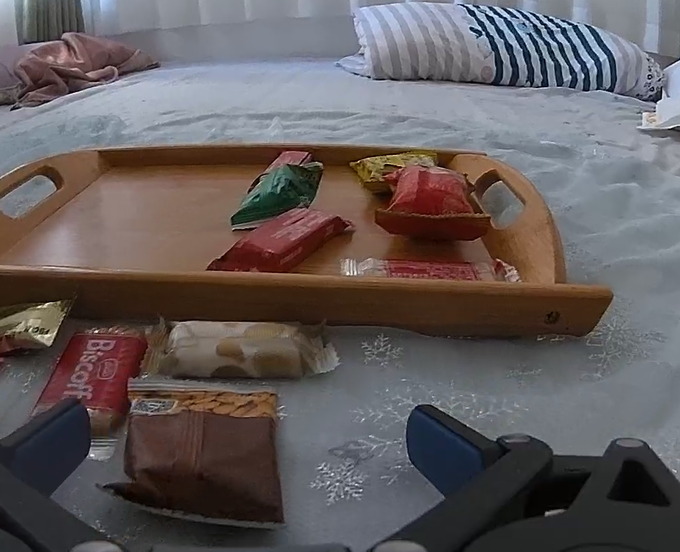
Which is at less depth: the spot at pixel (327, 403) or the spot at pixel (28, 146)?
The spot at pixel (327, 403)
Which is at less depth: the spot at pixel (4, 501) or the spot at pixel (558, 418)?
The spot at pixel (4, 501)
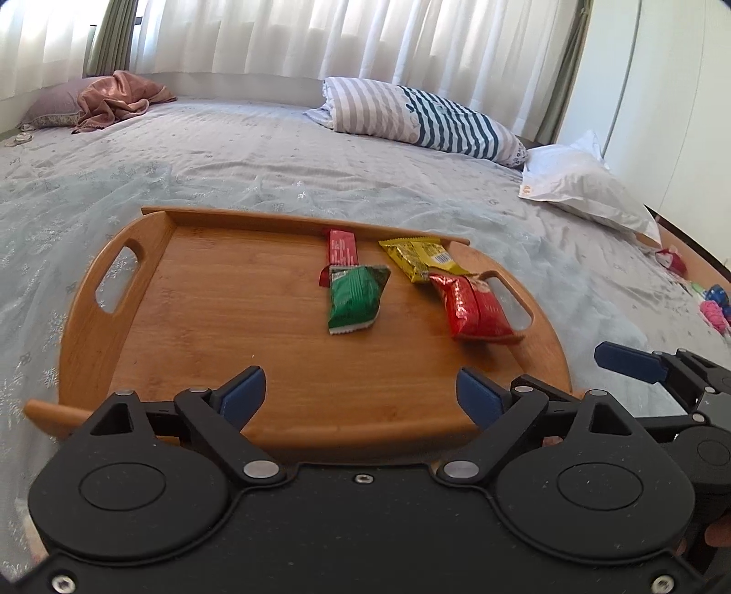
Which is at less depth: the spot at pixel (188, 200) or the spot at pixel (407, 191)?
The spot at pixel (188, 200)
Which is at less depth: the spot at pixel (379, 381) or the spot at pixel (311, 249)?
The spot at pixel (379, 381)
